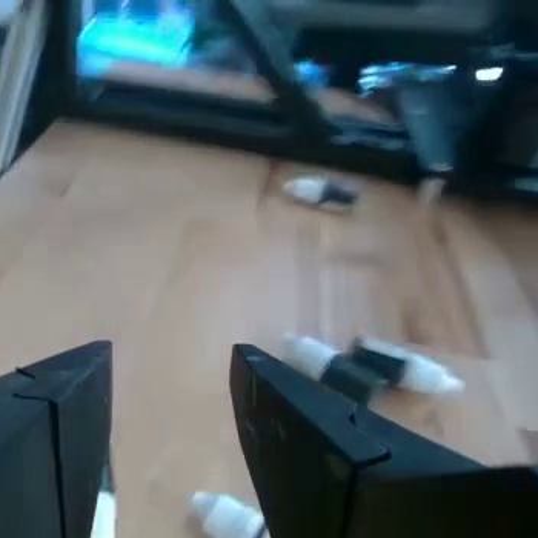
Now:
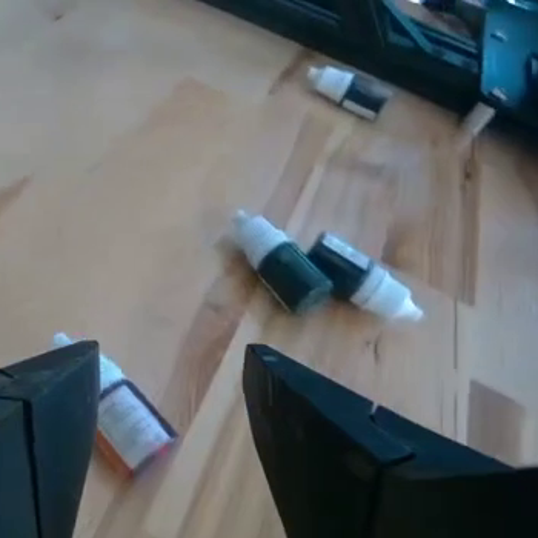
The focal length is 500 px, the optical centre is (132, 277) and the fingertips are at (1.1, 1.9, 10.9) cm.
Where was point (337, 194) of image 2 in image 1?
[345, 291]
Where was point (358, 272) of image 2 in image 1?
[398, 363]
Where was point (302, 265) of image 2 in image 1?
[355, 371]
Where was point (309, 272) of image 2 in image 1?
[364, 376]
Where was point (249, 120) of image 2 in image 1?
[253, 244]
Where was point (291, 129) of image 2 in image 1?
[289, 243]
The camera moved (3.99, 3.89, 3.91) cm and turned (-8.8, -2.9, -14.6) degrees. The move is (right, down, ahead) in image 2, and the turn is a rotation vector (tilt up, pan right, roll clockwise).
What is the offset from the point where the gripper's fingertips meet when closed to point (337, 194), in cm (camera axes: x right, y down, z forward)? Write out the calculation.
Match in image 1: (345, 291)
Lens distortion: small
Without the rotation = (345, 291) rotated by (8.8, 2.9, 14.6) degrees = (374, 272)
Shift in y = 272 - 194 = 78 px
Pixels from centre = 272 - 277 = -5 px
Depth = (focal length * move down - pixels from centre * move ahead) / shift = (500 * 3.89 - (-5) * 3.91) / 78 = (1945 - (-19.55)) / 78 = 1964.55 / 78 = 25.2 cm
Right of the camera = (x - centre x) * depth / focal length = (337 - 132) * 25.2 / 500 = 10.3 cm
Down from the camera = (y - centre y) * depth / focal length = (194 - 277) * 25.2 / 500 = -4.2 cm
From the fingertips = (right, down, depth) - fingertips = (10.3, -4.2, 25.2) - (1.1, 1.9, 10.9) = (9.2, -6.1, 14.3) cm
Would the fingertips close on that exact spot? no
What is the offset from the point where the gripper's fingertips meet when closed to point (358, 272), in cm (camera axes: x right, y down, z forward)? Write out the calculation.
Match in image 1: (398, 363)
Lens distortion: small
Without the rotation = (398, 363) rotated by (8.8, 2.9, 14.6) degrees = (403, 355)
Shift in y = 355 - 272 = 83 px
Pixels from centre = 355 - 277 = 78 px
Depth = (focal length * move down - pixels from centre * move ahead) / shift = (500 * 3.89 - 78 * 3.91) / 83 = (1945 - 304.98) / 83 = 1640.02 / 83 = 19.8 cm
Right of the camera = (x - centre x) * depth / focal length = (358 - 132) * 19.8 / 500 = 8.9 cm
Down from the camera = (y - centre y) * depth / focal length = (272 - 277) * 19.8 / 500 = -0.2 cm
From the fingertips = (right, down, depth) - fingertips = (8.9, -0.2, 19.8) - (1.1, 1.9, 10.9) = (7.8, -2.1, 8.9) cm
Would the fingertips close on that exact spot? no
